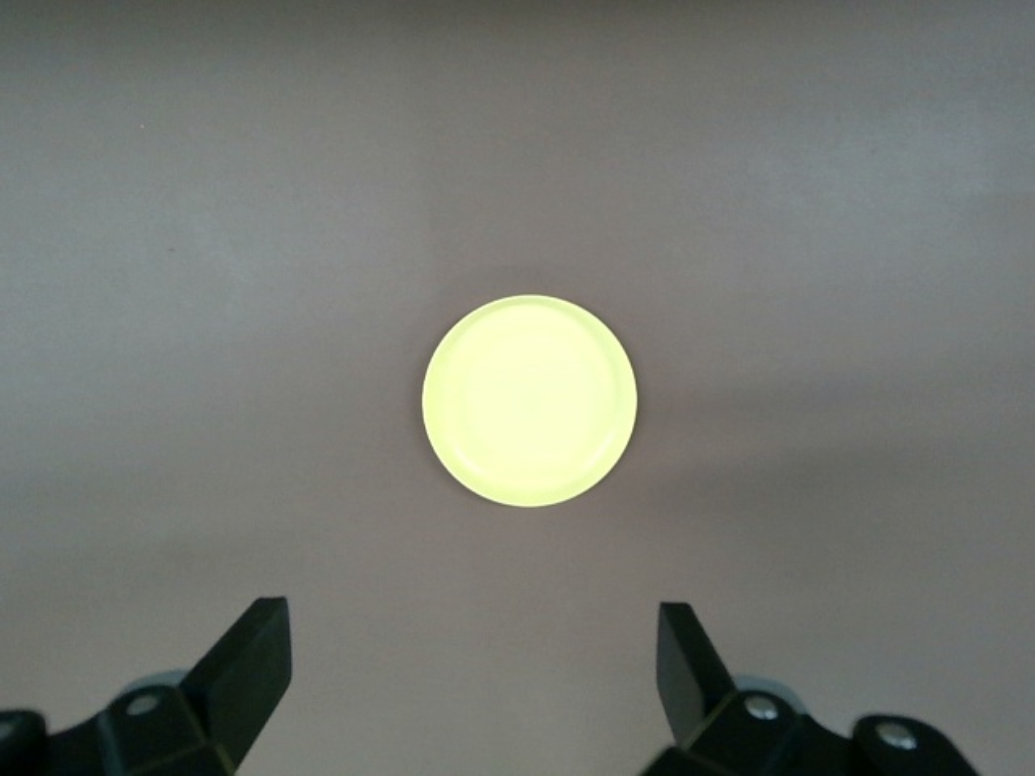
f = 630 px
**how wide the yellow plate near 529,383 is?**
0.185 m

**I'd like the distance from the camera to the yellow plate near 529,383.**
0.546 m

